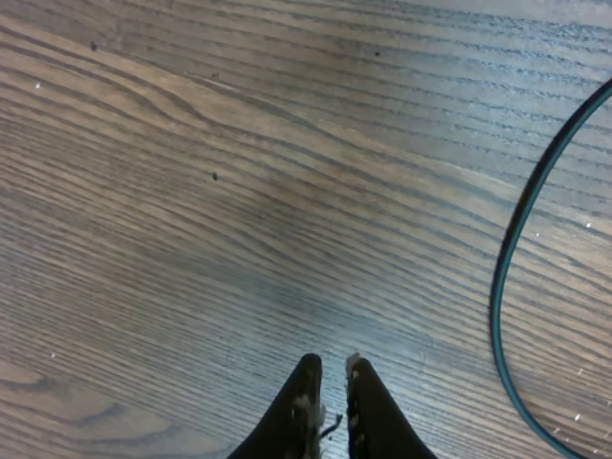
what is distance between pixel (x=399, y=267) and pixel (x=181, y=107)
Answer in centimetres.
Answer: 11.1 cm or so.
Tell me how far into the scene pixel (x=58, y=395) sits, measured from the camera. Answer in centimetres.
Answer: 22.0 cm.
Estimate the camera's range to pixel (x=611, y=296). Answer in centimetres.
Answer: Estimated at 15.8 cm.
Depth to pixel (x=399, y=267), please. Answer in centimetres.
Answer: Depth: 17.2 cm.
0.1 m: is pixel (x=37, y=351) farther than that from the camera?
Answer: yep
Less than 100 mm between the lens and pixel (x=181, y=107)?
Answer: nope
